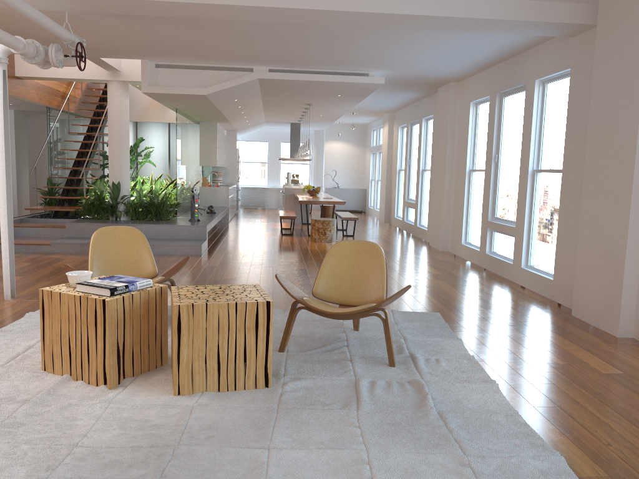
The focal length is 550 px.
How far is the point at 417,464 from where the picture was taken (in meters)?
2.40

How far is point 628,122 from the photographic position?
4.35 metres

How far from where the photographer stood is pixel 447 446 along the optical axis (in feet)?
8.40

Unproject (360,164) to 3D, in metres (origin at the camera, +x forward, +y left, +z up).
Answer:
(17.46, -1.31, 2.37)

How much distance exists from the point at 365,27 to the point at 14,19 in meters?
3.60

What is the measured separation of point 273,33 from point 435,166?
445 cm

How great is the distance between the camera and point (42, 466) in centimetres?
230

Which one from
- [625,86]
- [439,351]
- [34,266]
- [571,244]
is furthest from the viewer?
[34,266]

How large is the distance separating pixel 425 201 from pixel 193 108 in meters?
4.69

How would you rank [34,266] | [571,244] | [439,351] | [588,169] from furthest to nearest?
1. [34,266]
2. [571,244]
3. [588,169]
4. [439,351]

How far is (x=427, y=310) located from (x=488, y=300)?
836mm

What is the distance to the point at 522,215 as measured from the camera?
6.44 metres

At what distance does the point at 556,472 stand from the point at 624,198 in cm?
279

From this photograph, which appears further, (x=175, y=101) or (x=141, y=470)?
(x=175, y=101)

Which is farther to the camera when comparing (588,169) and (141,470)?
(588,169)

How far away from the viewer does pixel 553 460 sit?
2458 mm

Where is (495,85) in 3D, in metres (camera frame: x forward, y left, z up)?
(7.29, -2.32, 2.03)

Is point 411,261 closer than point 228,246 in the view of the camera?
Yes

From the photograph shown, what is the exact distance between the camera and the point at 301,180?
59.1 ft

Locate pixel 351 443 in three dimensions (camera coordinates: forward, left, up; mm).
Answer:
(2577, -147, -949)

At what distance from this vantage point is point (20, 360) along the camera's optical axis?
138 inches

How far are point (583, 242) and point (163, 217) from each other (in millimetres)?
6381

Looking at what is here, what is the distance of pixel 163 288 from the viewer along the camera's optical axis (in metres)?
3.44
